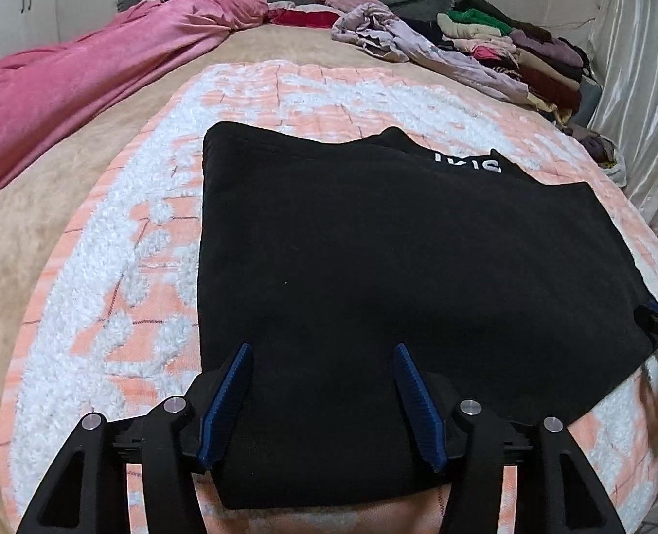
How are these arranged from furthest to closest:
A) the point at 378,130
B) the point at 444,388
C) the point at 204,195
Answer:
the point at 378,130 → the point at 204,195 → the point at 444,388

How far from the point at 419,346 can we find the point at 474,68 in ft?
3.10

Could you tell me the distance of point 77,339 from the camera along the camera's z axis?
112 millimetres

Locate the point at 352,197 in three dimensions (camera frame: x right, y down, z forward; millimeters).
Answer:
(14, -39, 166)

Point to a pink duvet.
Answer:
[54, 78]

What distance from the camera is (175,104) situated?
30.9cm

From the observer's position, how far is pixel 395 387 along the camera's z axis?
0.343ft

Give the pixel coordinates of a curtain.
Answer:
[651, 102]

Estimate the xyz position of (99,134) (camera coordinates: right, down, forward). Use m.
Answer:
(-0.284, -0.169, 0.264)

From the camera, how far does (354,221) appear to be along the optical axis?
0.504ft

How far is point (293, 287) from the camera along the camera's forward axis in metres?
0.13

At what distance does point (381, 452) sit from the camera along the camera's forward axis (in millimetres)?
89

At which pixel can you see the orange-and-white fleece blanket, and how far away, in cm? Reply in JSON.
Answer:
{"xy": [136, 277], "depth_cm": 14.3}

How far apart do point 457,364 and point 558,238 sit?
16.5cm

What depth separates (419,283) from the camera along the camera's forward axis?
0.13 metres

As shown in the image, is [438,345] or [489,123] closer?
[438,345]

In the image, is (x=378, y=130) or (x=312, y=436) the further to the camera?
(x=378, y=130)

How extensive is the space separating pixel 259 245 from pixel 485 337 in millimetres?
114

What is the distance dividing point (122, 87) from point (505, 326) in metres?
0.60

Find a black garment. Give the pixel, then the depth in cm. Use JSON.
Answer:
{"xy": [395, 268], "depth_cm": 13.7}

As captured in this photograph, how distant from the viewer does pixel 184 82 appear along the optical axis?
0.39m
